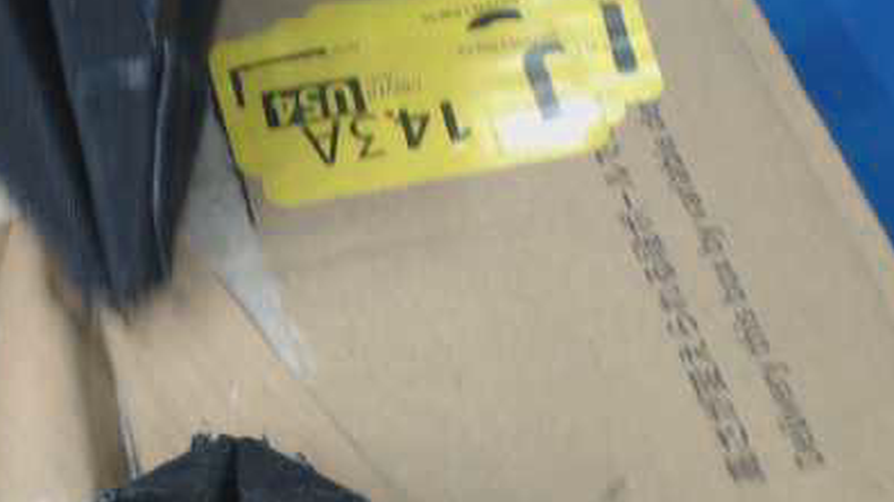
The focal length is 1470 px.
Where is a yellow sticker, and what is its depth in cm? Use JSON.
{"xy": [360, 98], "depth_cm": 19.9}
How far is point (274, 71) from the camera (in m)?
0.202
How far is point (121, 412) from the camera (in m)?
0.171
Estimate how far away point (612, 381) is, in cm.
17.4
